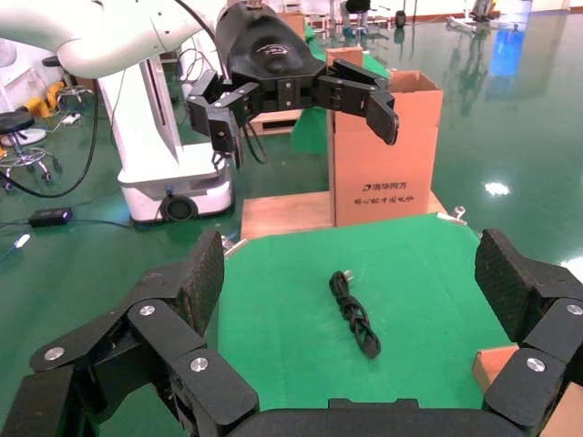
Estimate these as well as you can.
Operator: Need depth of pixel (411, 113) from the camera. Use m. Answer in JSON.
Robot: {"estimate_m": 1.49}
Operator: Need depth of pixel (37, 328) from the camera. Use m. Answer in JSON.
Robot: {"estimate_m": 1.80}
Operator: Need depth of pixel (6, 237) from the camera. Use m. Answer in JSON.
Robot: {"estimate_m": 2.44}
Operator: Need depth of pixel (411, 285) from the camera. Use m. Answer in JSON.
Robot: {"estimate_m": 0.80}
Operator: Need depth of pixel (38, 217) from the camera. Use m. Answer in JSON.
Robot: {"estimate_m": 2.47}
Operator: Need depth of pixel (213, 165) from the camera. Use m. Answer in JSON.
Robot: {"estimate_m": 2.20}
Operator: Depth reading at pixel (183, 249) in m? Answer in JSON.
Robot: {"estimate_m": 2.17}
